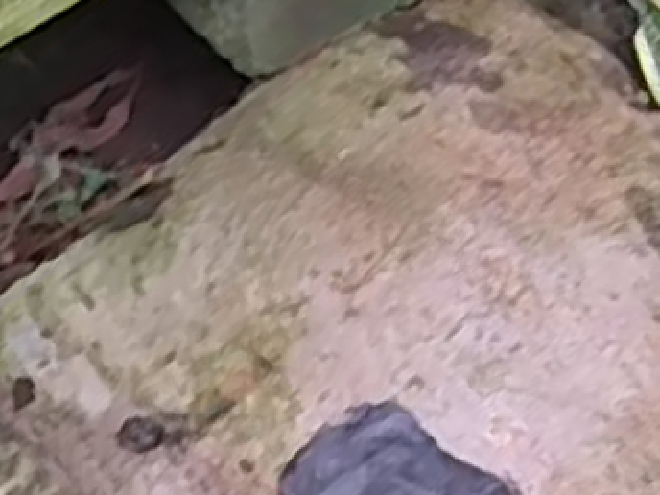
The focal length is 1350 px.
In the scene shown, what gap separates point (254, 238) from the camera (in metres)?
0.79

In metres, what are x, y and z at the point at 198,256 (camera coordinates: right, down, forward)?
(-0.077, 0.005, 0.783)

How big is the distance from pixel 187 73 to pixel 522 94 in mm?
280

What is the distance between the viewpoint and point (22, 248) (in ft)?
3.00

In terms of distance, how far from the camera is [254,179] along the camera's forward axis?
32.41 inches

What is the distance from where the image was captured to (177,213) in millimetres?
806

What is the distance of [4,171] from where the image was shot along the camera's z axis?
3.086 ft

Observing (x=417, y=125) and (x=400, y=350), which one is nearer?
(x=400, y=350)

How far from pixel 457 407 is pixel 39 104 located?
1.433ft

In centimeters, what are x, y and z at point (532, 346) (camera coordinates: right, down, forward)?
(11.2, 5.5, 74.7)

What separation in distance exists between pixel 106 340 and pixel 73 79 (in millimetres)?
325

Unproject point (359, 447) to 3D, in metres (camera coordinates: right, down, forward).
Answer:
(0.015, 0.104, 0.699)

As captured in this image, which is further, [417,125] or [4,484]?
[417,125]

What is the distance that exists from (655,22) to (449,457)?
1.288 ft

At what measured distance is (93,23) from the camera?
100.7cm

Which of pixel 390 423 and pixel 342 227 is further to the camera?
pixel 342 227

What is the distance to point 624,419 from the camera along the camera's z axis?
0.72m

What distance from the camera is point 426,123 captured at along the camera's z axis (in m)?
0.85

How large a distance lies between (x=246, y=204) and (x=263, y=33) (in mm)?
110

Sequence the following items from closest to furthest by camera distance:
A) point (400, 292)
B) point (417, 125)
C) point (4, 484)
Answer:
point (4, 484)
point (400, 292)
point (417, 125)

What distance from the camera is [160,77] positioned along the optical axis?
102.5cm

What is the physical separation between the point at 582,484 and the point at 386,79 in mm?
308

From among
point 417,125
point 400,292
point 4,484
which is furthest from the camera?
point 417,125
